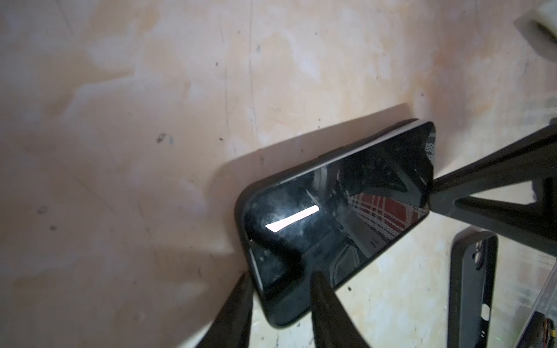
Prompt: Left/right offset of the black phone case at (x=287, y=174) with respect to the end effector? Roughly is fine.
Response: Right 4 mm.

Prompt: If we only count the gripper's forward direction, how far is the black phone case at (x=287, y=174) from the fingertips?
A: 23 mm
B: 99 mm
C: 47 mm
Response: A

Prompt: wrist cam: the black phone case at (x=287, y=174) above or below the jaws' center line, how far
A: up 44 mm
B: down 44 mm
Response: A

